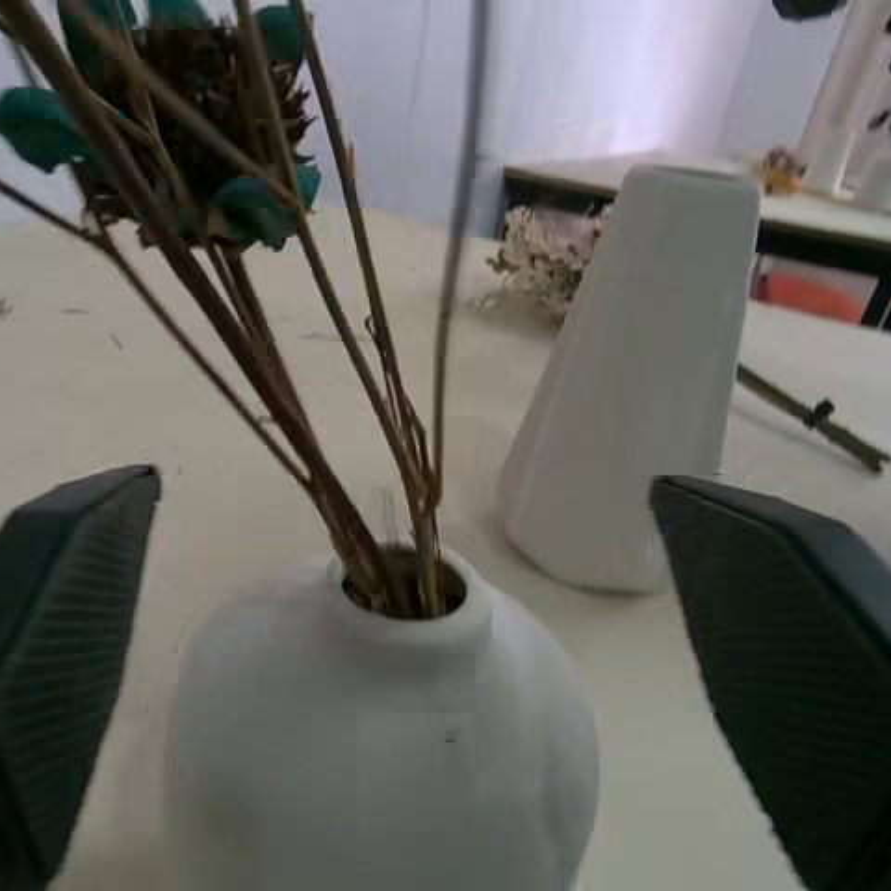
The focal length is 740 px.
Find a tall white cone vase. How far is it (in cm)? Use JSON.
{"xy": [635, 390], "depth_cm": 23.5}
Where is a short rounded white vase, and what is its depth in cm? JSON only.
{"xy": [353, 750], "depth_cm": 9.9}
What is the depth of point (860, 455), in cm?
37.2
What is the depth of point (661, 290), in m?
0.225
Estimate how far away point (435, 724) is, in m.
0.100
